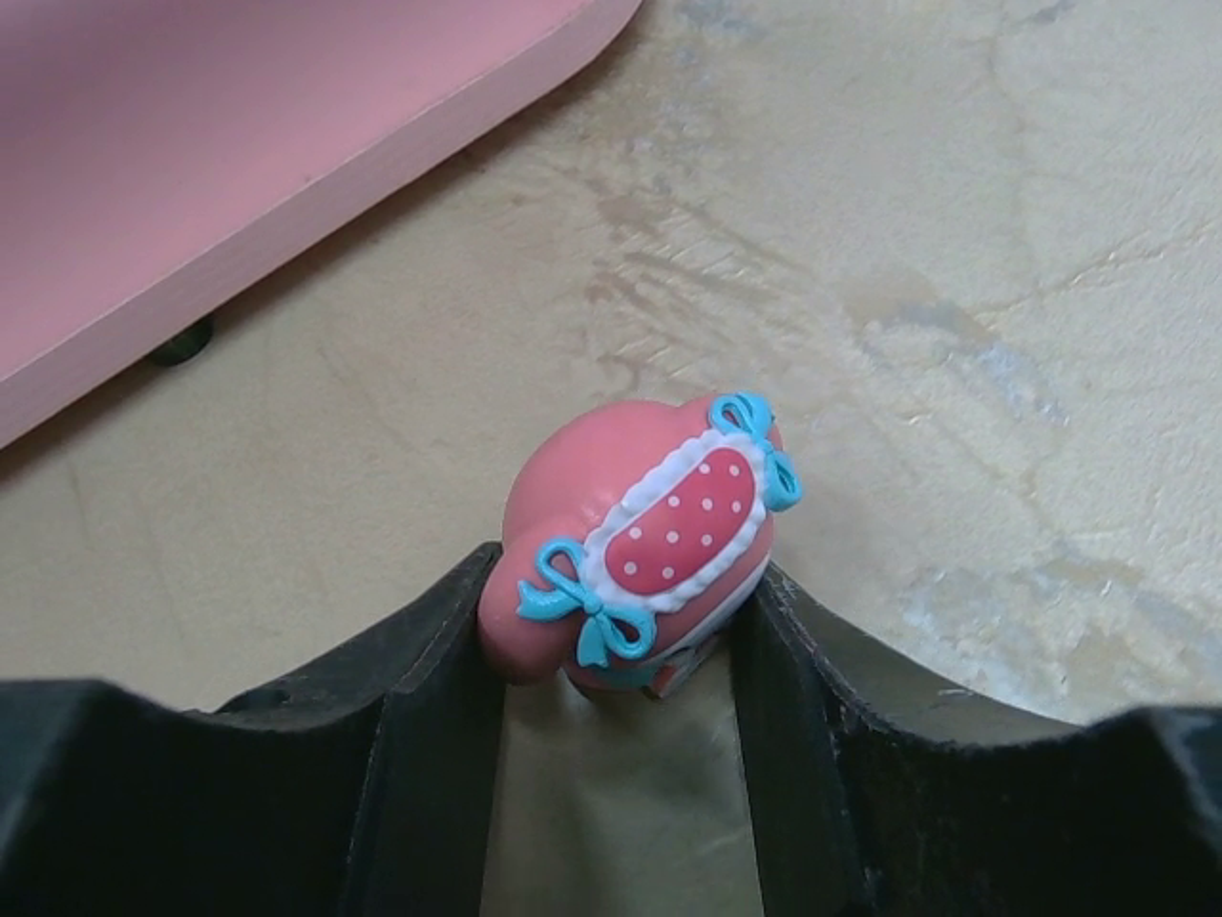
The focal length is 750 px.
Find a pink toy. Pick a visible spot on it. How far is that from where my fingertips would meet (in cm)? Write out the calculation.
Where the fingertips would meet: at (619, 560), depth: about 14.9 cm
Pink toy: at (638, 514), depth: about 10.7 cm
Forward = object depth - fingertip depth = 10.7 - 14.9 = -4.2 cm
Right of the fingertips: about 0.3 cm
Down from the fingertips: about -1.2 cm
Straight-line distance = sqrt(forward^2 + right^2 + down^2) = sqrt((-4.2)^2 + 0.3^2 + (-1.2)^2) = 4.4 cm
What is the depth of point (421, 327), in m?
0.196
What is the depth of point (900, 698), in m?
0.074
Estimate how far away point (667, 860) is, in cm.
13.1
